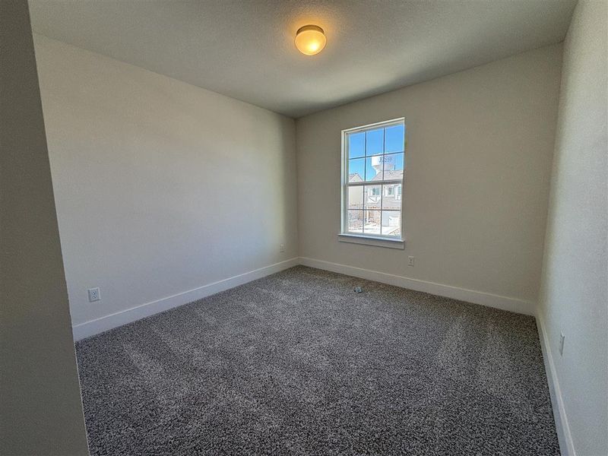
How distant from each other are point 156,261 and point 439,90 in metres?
3.56

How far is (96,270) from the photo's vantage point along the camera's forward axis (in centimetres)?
225

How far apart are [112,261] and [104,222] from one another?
38 centimetres

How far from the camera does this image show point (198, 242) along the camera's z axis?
2965 mm

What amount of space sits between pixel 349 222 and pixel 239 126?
2054 mm

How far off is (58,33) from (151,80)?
68 centimetres

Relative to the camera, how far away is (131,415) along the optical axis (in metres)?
1.39

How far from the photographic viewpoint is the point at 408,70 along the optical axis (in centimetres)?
252

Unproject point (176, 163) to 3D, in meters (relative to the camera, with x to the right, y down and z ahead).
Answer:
(-1.39, -0.71, 2.71)

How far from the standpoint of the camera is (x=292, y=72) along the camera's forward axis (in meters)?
2.53

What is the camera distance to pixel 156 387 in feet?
5.20

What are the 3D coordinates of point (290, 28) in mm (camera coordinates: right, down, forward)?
(-100, -1495, 1864)

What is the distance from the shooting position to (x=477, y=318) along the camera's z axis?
2.36 meters

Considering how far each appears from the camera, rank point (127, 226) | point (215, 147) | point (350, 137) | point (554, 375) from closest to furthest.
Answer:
point (554, 375)
point (127, 226)
point (215, 147)
point (350, 137)

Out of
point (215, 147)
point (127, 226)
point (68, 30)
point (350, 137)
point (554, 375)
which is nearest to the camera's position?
point (554, 375)

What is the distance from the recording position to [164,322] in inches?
95.4

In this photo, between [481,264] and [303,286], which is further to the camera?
[303,286]

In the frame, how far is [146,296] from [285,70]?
2702 millimetres

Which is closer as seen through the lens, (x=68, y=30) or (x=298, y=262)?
(x=68, y=30)

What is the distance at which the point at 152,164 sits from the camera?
254 cm

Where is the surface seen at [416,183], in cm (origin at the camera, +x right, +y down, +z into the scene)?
(135, -53, 298)

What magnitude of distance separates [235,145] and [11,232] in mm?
2914

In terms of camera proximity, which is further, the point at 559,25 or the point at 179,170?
the point at 179,170
